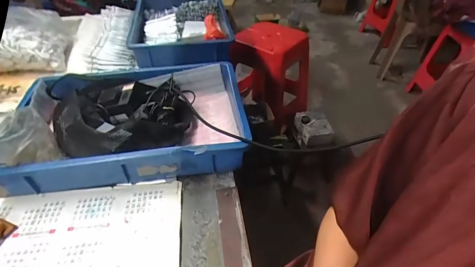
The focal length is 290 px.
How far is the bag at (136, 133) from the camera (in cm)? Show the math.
Edge pixels: (52, 126), (191, 110)
Physical size ≈ 29.1 cm
Apparent size = √((191 − 52)² + (126 − 110)²) = 140 px
Depth = focal length × physical size ÷ apparent size = 290 × 29.1 ÷ 140 = 60.3 cm
